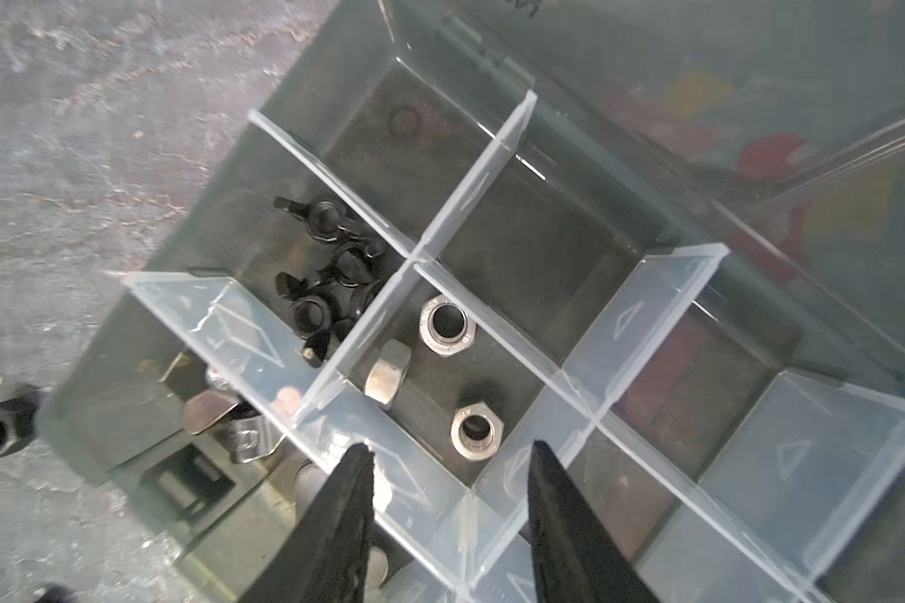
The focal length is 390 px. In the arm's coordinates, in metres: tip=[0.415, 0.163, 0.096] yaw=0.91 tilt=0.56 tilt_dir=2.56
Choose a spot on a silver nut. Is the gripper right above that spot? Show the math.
Silver nut: pixel (446, 326)
Spot straight below the gripper: (462, 393)
Error right in the image ≈ -0.007 m
Error up in the image ≈ 0.027 m
Image right, in the arm's axes = (cos(yaw), sin(yaw)) = (cos(0.91), sin(0.91)) = (0.614, 0.790)
Image up, in the arm's axes = (-sin(yaw), cos(yaw)) = (-0.790, 0.614)
Move = error right * image right + error up * image up = -0.007 * (0.614, 0.790) + 0.027 * (-0.790, 0.614) = (-0.026, 0.011) m
Goal = tip + move = (0.415, 0.163) + (-0.026, 0.011) = (0.389, 0.174) m
Distance to move = sqrt((-0.026)^2 + 0.011^2) = 0.028 m
Lined up (within 0.02 m)? 0.028 >= 0.02, so no
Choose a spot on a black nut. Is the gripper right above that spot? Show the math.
Black nut: pixel (2, 427)
Spot straight below the gripper: (462, 393)
Error right in the image ≈ -0.218 m
Error up in the image ≈ -0.019 m
Image right, in the arm's axes = (cos(yaw), sin(yaw)) = (cos(0.91), sin(0.91)) = (0.614, 0.790)
Image up, in the arm's axes = (-sin(yaw), cos(yaw)) = (-0.790, 0.614)
Move = error right * image right + error up * image up = -0.218 * (0.614, 0.790) + (-0.019) * (-0.790, 0.614) = (-0.119, -0.184) m
Goal = tip + move = (0.415, 0.163) + (-0.119, -0.184) = (0.296, -0.021) m
Distance to move = sqrt((-0.119)^2 + (-0.184)^2) = 0.219 m
Lined up (within 0.02 m)? 0.219 >= 0.02, so no
